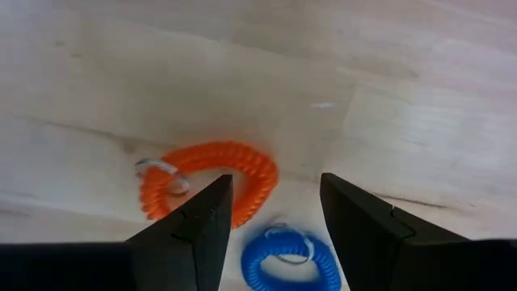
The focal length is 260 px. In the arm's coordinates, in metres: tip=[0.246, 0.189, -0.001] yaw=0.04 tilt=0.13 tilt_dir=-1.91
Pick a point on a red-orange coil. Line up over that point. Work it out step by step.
Red-orange coil: at (220, 153)
Going straight down, the gripper lands at: (281, 175)
Gap right in the image ~ -0.027 m
Gap up in the image ~ 0.012 m
Image right, in the arm's axes = (cos(yaw), sin(yaw)) = (cos(0.04), sin(0.04)) = (0.999, 0.040)
Image up, in the arm's axes = (-sin(yaw), cos(yaw)) = (-0.040, 0.999)
Move = gap right * image right + gap up * image up = -0.027 * (0.999, 0.040) + 0.012 * (-0.040, 0.999) = (-0.027, 0.011) m
Goal = tip + move = (0.246, 0.189) + (-0.027, 0.011) = (0.219, 0.200) m
Distance to move = sqrt((-0.027)**2 + 0.011**2) = 0.029 m
Lined up already (within 0.02 m)? 0.029 >= 0.02, so no
